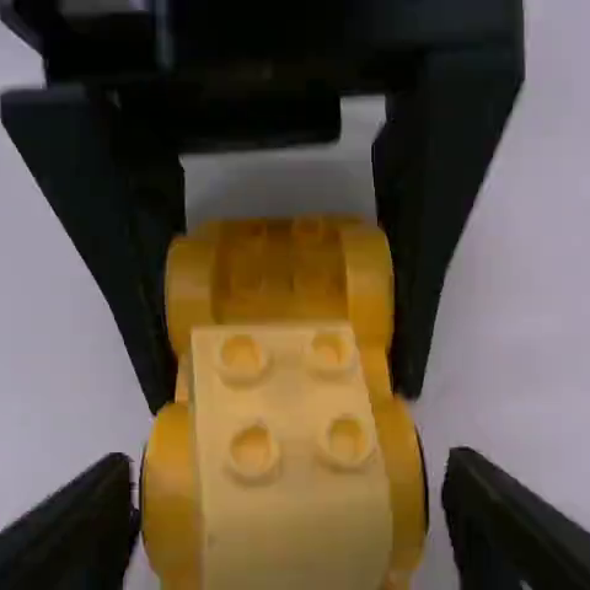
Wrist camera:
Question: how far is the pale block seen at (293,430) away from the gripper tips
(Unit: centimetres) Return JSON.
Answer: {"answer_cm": 1.6}

